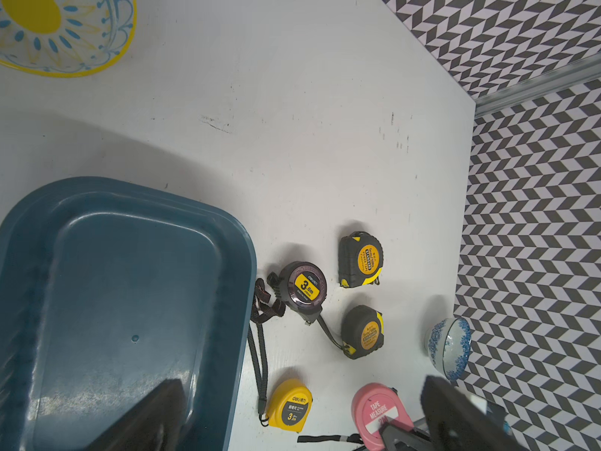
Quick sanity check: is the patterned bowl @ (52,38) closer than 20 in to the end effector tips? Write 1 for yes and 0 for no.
1
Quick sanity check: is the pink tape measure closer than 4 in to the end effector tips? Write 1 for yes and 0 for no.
0
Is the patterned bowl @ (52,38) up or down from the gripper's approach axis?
up
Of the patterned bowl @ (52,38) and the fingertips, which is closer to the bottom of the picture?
the fingertips
